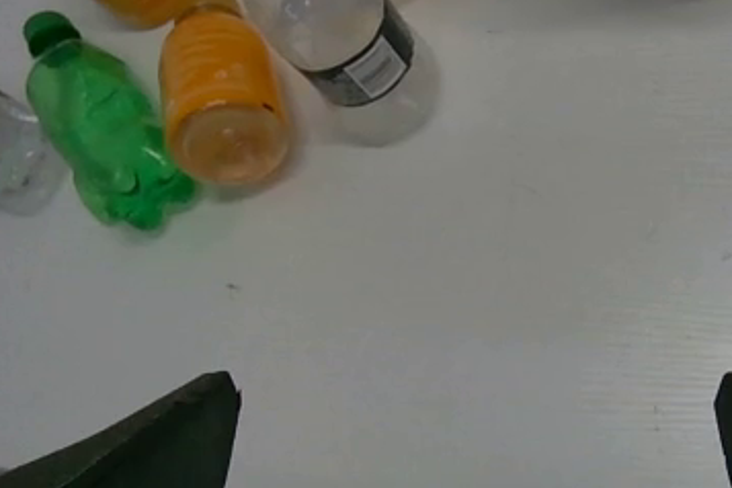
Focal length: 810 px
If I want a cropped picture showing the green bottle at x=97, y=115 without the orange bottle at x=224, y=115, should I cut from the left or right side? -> Right.
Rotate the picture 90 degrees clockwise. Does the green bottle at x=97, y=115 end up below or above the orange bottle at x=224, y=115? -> Above.
